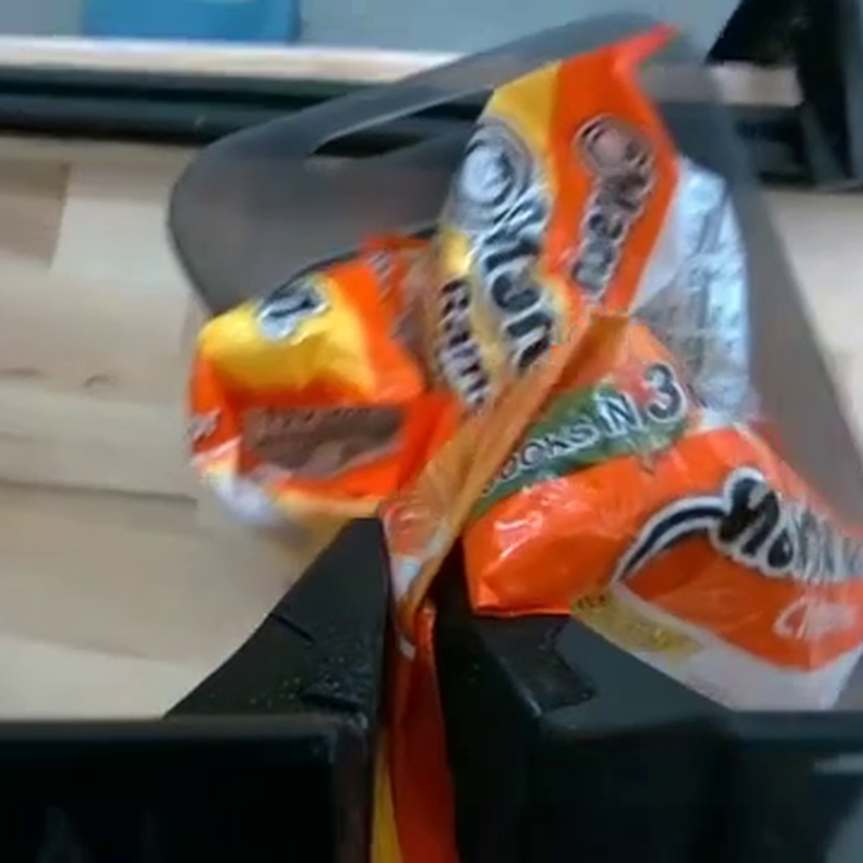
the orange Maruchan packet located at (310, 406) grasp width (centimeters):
5
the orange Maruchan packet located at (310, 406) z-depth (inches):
6
